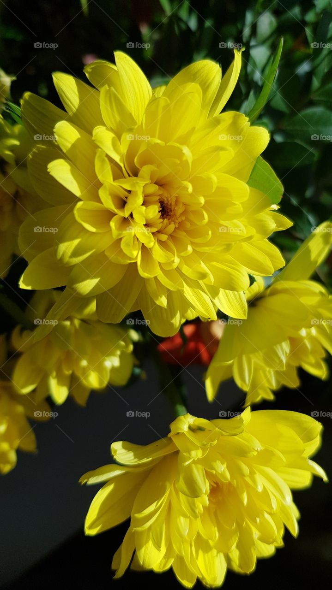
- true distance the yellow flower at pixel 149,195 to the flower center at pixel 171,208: 0.6 cm
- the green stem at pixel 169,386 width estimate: 0.5 cm
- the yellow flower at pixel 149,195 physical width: 6.8 cm
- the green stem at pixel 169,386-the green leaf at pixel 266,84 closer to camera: the green leaf
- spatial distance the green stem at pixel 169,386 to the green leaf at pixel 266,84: 9.3 cm
